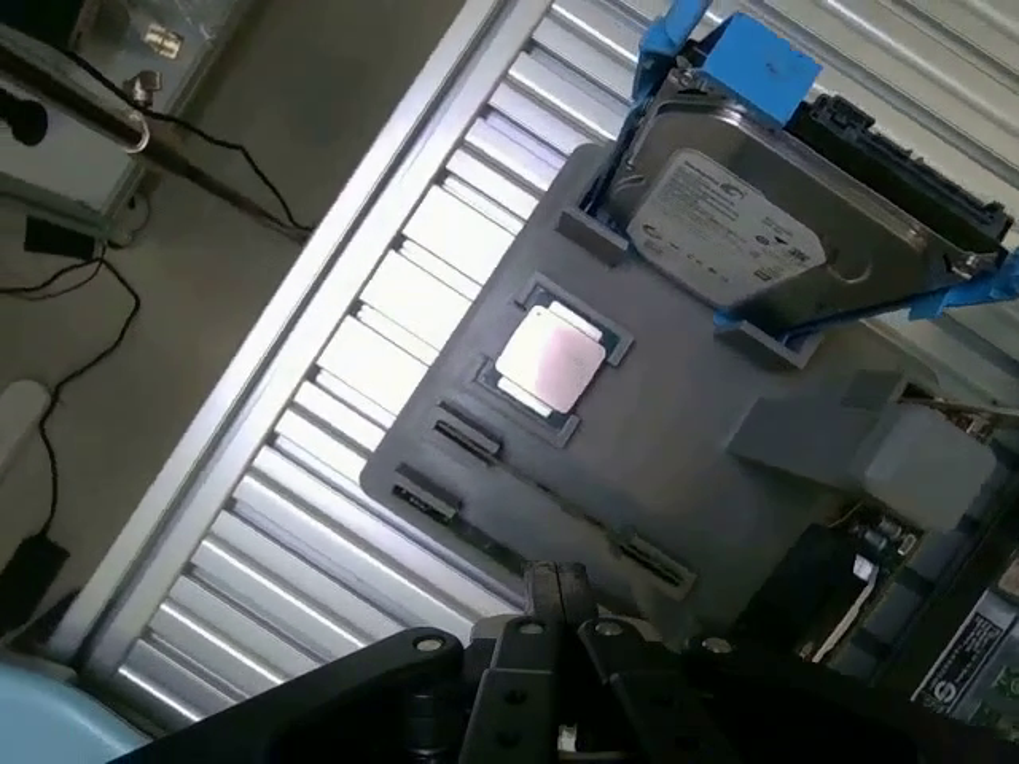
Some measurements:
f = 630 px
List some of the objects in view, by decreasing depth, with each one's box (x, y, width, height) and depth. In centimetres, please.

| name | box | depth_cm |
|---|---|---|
| gray plastic block | [729, 395, 155, 97] | 22.1 |
| silver hard drive | [605, 94, 376, 239] | 20.4 |
| gray plastic block | [853, 404, 144, 128] | 17.1 |
| light blue plastic object | [632, 0, 80, 105] | 15.6 |
| light blue plastic object | [699, 13, 123, 113] | 15.5 |

